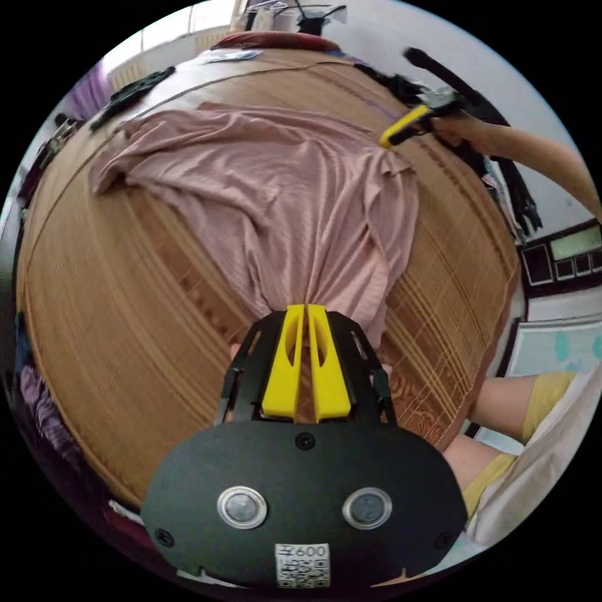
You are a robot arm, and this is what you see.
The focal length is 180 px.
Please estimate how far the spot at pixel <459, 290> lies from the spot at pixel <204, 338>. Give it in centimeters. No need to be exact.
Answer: 52 cm
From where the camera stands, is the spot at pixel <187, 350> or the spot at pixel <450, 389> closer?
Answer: the spot at pixel <187, 350>
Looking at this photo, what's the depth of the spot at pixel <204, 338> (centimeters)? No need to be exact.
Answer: 21 cm
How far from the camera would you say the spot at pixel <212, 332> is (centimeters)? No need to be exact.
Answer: 21 cm
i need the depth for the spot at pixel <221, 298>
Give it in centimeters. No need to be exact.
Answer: 22 cm
